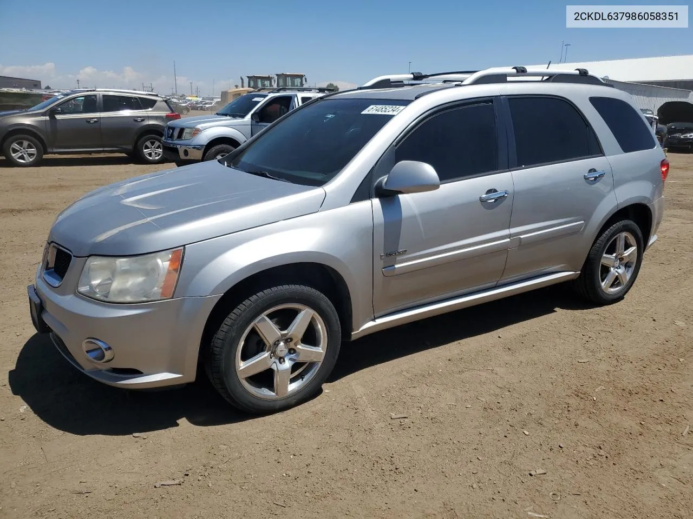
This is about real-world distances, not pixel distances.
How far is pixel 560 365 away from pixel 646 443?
91 cm

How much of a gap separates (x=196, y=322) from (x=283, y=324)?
0.54 m

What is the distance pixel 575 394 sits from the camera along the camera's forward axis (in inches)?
142

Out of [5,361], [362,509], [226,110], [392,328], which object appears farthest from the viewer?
[226,110]

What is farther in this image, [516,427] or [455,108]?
[455,108]

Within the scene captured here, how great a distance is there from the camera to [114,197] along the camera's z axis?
3678mm

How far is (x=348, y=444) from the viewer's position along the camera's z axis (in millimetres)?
3082

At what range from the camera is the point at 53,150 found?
45.3 feet

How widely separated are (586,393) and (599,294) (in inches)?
59.7

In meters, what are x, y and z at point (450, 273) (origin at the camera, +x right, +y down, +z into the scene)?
(0.68, 0.09, 3.86)

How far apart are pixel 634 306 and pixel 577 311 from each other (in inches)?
22.2

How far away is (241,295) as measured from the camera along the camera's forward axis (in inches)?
122

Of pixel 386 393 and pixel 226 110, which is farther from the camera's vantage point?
pixel 226 110

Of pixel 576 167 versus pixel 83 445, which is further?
pixel 576 167

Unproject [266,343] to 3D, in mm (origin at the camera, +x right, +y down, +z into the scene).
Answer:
(-441, 462, 3225)

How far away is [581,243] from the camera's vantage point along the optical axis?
4.56 metres

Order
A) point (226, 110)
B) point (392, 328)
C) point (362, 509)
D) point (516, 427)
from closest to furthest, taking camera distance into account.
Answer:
point (362, 509), point (516, 427), point (392, 328), point (226, 110)

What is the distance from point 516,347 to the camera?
4.25 m

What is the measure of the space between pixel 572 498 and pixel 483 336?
1.82m

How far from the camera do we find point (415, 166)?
3422mm

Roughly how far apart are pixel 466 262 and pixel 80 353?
2.38 metres

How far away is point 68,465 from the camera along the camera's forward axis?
2.88 meters

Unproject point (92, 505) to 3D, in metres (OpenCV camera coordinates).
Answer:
(-1.13, 1.09, 2.61)
